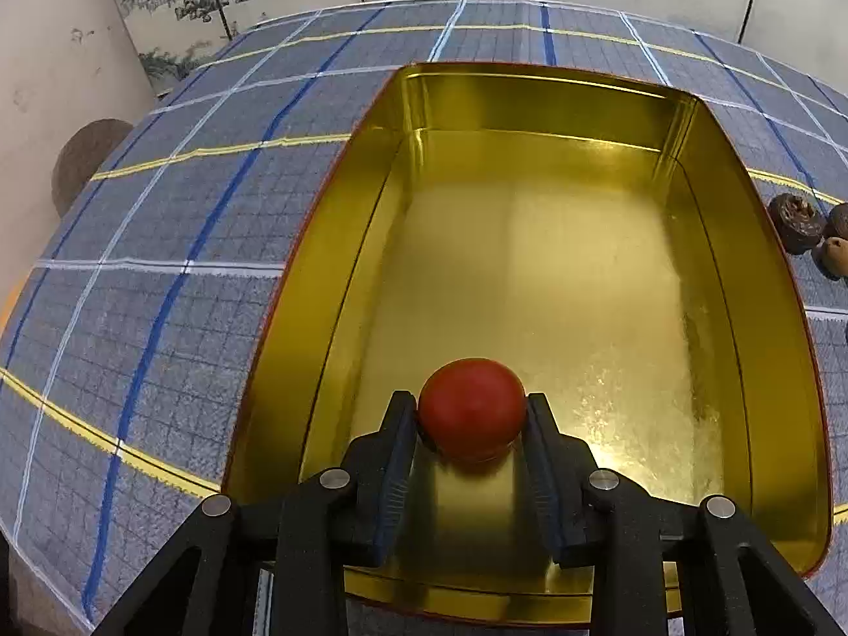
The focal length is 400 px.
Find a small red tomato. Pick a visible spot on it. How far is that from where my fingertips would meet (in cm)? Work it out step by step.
Where the fingertips would meet: at (465, 402), depth ≈ 13.1 cm
Small red tomato: at (473, 400), depth ≈ 10.4 cm
Ahead = object depth − fingertip depth = 10.4 − 13.1 = -2.7 cm
Right of the fingertips ≈ 0.2 cm
Down from the fingertips ≈ -0.8 cm
Total distance = √(ahead² + right² + down²) = √((-2.7)² + 0.2² + (-0.8)²) = 2.8 cm
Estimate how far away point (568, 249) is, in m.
0.181
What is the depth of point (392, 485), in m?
0.082
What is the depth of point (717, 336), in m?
0.153
